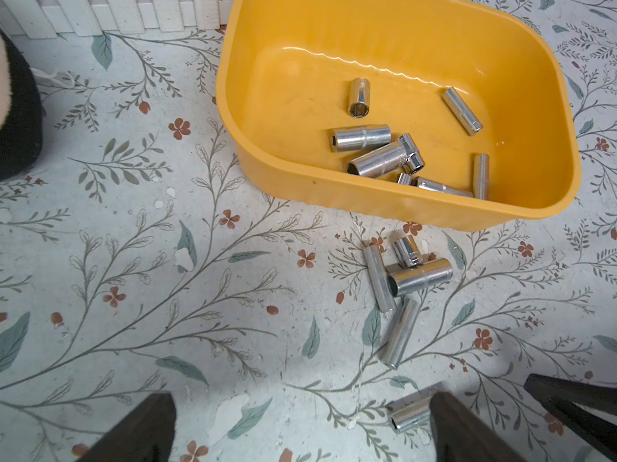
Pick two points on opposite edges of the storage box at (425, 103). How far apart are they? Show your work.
Actual size ≈ 24.8 cm
Endpoints: (219, 69), (573, 128)
Size in the image = √((573 - 219)² + (128 - 69)²) = 359 px
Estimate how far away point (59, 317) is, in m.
0.18
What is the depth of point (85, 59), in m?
0.23
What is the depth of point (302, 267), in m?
0.22
